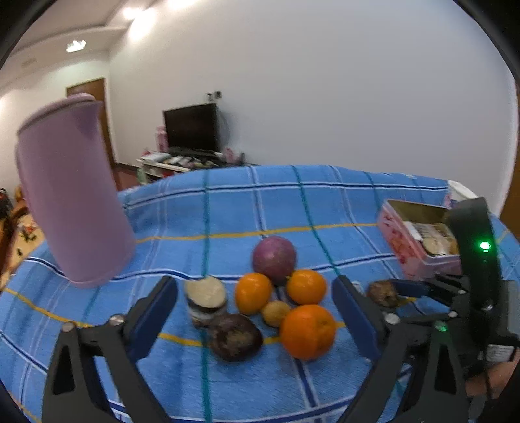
shallower of the small yellow fruit at (275, 312) and the purple round fruit at (275, 253) - The small yellow fruit
the purple round fruit at (275, 253) - width - 4.6 cm
the blue checked cloth at (215, 215) distance from lens - 29.5 cm
the small yellow fruit at (275, 312) ↔ the blue checked cloth at (215, 215) distance - 17.8 cm
